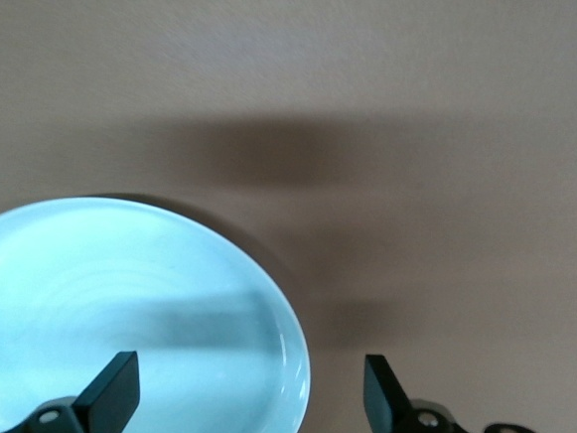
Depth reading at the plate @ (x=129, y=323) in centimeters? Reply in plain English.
In camera coordinates, the plate @ (x=129, y=323) has a depth of 19.5 centimetres.
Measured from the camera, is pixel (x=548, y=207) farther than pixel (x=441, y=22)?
Yes.
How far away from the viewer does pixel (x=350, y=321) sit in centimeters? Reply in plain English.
The depth of pixel (x=350, y=321) is 20.1 centimetres.
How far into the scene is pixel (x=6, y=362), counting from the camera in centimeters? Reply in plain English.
Pixel (x=6, y=362) sits 19.8 centimetres from the camera.
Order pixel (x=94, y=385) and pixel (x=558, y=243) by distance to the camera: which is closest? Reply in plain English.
Looking at pixel (x=94, y=385) and pixel (x=558, y=243), what sits nearer the lens is pixel (x=94, y=385).
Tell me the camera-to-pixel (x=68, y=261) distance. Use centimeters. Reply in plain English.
In this image, the depth of pixel (x=68, y=261) is roughly 18.4 centimetres.
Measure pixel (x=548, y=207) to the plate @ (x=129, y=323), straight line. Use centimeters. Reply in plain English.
The estimated distance from the plate @ (x=129, y=323) to pixel (x=548, y=207) is 21.6 centimetres.
